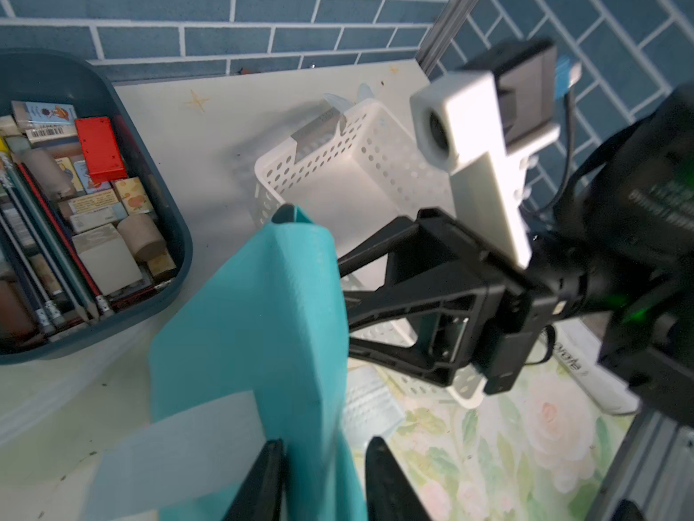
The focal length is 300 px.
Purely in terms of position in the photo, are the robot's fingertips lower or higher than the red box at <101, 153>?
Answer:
In the photo, the robot's fingertips appear lower than the red box at <101, 153>.
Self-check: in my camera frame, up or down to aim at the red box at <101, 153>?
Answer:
The gripper should go up.
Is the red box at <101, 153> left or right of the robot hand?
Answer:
The answer is left.
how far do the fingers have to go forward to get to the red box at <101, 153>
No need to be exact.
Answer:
That'd be 9 in.
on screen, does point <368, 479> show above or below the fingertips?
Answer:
Point <368, 479> appears below the fingertips in the image.
